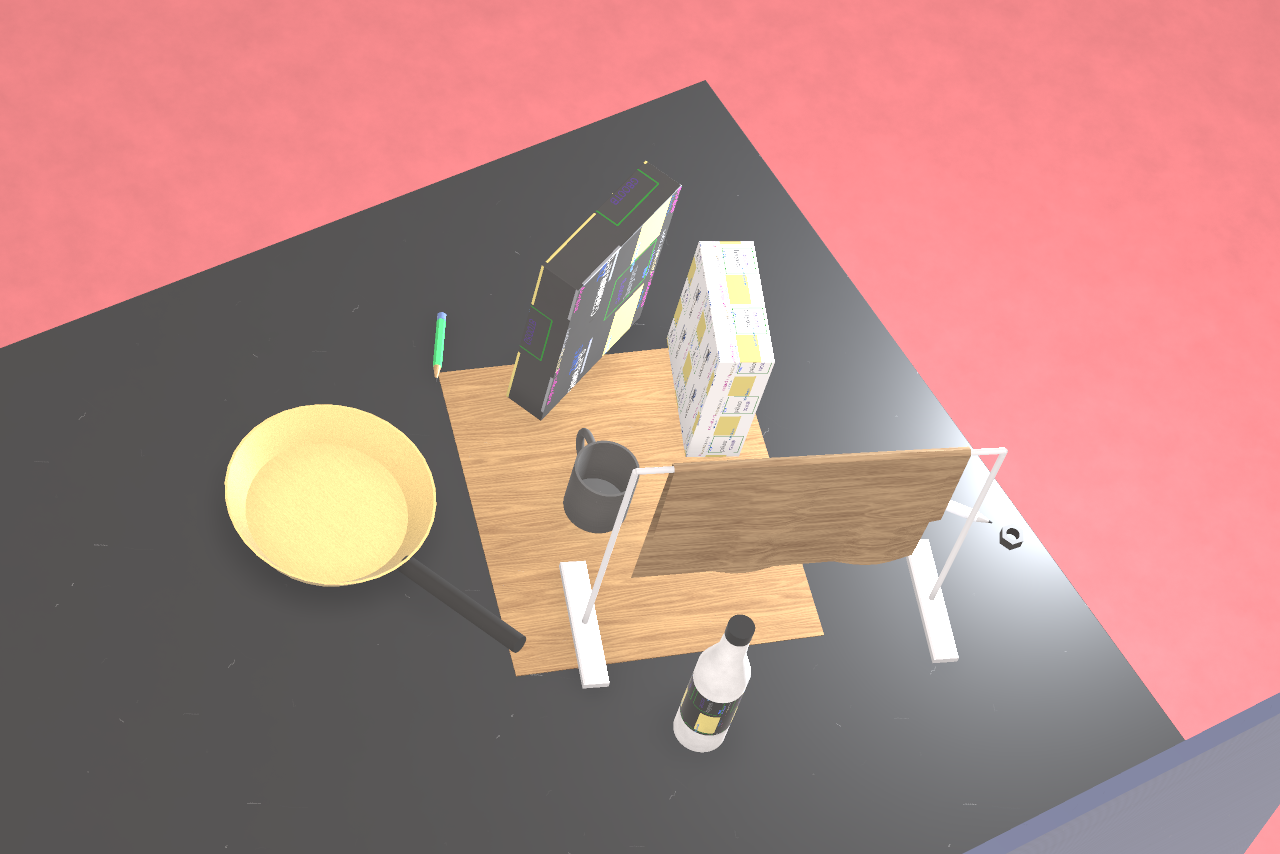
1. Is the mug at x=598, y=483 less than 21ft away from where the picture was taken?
Yes
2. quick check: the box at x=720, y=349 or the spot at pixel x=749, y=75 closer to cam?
The box at x=720, y=349
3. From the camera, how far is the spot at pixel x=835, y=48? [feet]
About 19ft
